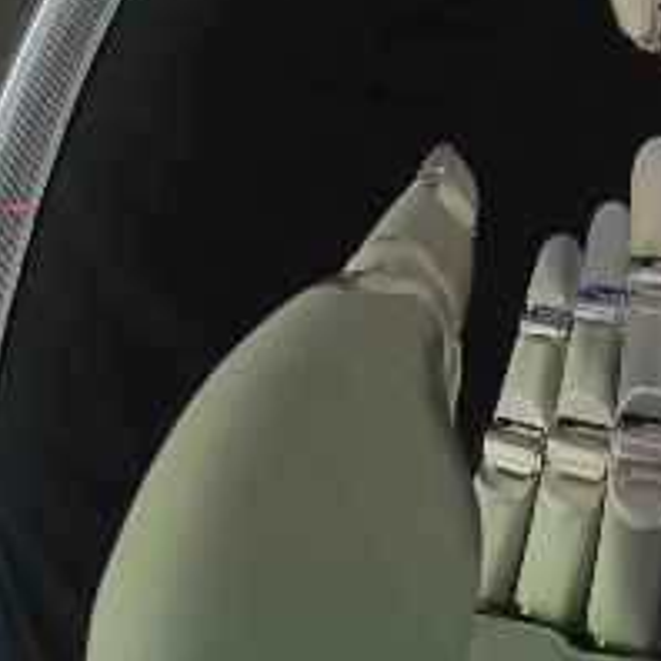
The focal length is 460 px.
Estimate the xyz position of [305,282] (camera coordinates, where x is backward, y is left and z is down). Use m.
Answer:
(-0.703, 0.039, -0.060)

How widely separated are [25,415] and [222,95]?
2.857ft

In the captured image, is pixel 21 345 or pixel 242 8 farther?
pixel 21 345

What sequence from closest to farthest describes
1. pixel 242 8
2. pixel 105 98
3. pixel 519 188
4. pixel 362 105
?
pixel 519 188 < pixel 362 105 < pixel 242 8 < pixel 105 98

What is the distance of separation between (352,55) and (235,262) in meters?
0.347

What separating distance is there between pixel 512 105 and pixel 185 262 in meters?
0.614

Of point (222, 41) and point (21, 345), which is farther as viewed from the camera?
point (21, 345)

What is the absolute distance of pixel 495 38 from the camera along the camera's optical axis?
614mm

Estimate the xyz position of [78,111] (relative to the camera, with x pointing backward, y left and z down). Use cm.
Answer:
(-120.6, 76.6, -50.9)

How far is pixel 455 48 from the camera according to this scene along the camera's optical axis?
64.1 cm

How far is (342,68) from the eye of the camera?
2.408 ft

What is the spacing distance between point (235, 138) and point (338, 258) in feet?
1.042

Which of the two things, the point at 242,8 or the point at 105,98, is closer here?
the point at 242,8

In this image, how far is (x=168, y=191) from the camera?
0.905 meters

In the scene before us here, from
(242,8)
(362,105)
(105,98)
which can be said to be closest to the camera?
(362,105)

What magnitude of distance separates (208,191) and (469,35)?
1.689 ft

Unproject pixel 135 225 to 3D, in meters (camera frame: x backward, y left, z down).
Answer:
(-0.951, 0.431, -0.182)

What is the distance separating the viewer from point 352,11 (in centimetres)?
74.6

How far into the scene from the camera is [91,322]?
99.3 cm

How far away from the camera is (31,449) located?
1.082 m

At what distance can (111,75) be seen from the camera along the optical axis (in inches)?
44.71

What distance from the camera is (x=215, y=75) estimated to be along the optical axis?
89.2 cm

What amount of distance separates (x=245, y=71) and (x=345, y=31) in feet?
0.720
